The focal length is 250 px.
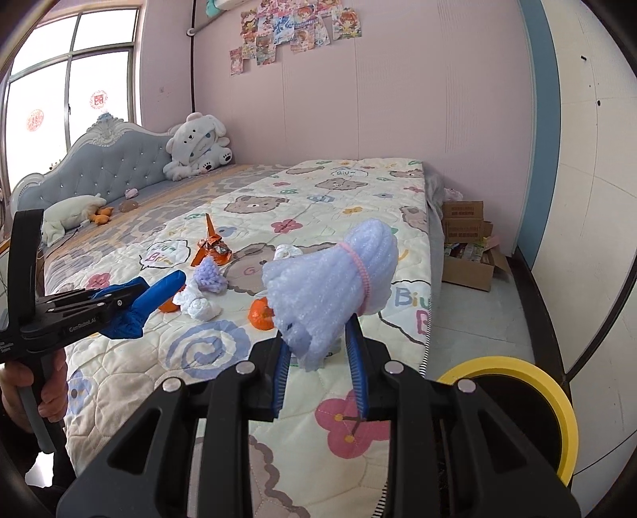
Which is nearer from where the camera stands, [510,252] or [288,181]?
[288,181]

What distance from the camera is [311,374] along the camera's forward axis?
24.9 centimetres

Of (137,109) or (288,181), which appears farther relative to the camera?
(137,109)

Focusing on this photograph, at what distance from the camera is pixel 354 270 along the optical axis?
0.114m

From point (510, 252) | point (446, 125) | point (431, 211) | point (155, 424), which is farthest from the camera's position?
point (510, 252)

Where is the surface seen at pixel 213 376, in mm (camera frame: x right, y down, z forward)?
(-123, 135, 238)

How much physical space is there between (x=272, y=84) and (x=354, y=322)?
2.083 metres

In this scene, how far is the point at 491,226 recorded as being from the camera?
1353 millimetres

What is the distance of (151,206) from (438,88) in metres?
1.859

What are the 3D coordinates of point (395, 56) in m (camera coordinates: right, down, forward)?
(0.484, -1.303, 1.118)

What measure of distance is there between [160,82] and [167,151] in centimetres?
81.5

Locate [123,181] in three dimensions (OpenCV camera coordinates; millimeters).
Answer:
(-1641, -645, 1470)

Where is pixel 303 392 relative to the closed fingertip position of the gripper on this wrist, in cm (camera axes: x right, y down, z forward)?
(-1.8, 10.4, 10.0)

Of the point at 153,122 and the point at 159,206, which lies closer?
the point at 159,206

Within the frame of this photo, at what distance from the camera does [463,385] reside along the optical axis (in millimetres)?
62

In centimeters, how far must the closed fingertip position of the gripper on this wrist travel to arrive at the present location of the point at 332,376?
15.2

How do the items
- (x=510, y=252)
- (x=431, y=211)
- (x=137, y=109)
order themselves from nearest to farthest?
(x=431, y=211) < (x=510, y=252) < (x=137, y=109)

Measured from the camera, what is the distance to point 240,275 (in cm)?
43.4

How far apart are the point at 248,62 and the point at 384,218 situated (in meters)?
1.967

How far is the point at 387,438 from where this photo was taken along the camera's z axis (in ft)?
0.593

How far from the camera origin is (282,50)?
1.379 metres

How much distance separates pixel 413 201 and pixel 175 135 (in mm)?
2053

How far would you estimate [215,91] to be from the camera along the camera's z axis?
71.29 inches

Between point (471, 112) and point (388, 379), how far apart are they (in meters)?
1.664

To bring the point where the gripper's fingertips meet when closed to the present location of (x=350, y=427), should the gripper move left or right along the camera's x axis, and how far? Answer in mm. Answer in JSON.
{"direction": "right", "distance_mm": 28}

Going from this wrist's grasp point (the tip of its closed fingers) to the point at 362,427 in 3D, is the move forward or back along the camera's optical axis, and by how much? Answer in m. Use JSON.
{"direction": "forward", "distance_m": 0.064}

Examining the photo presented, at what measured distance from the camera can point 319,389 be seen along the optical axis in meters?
0.232
